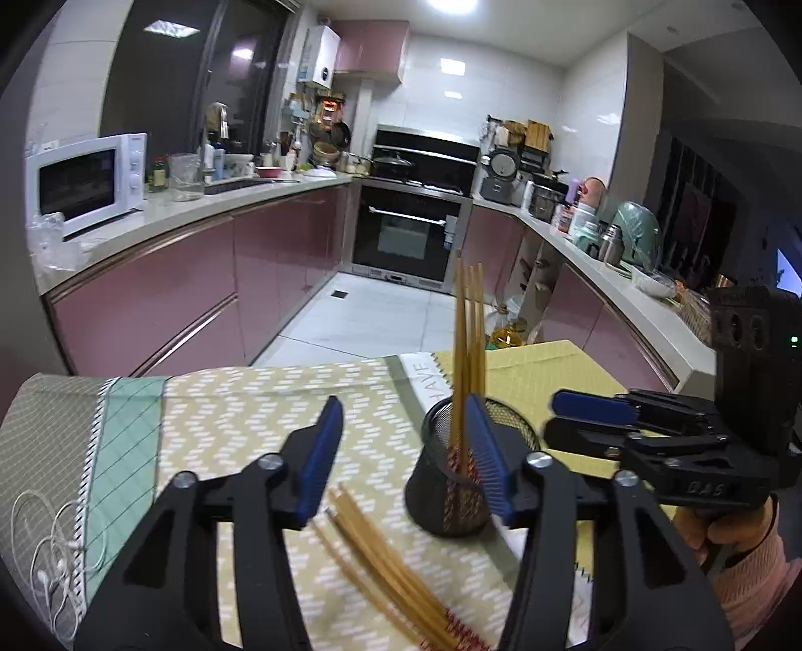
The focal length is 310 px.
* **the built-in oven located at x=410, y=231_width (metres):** 0.8
